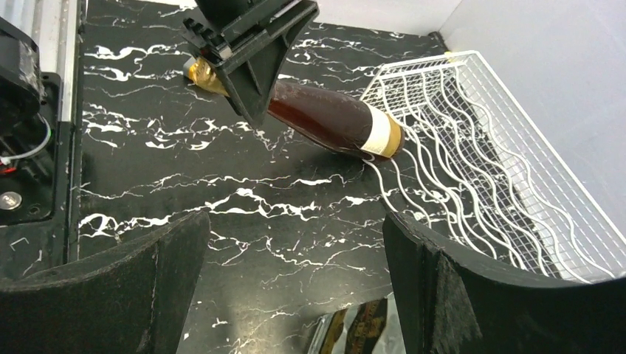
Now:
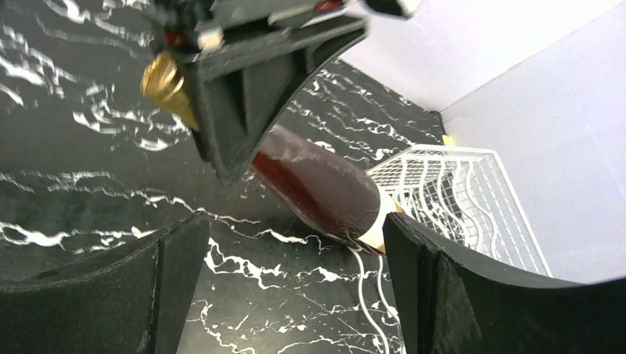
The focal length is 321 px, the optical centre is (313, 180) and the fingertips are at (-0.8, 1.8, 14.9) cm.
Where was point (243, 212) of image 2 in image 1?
[276, 171]
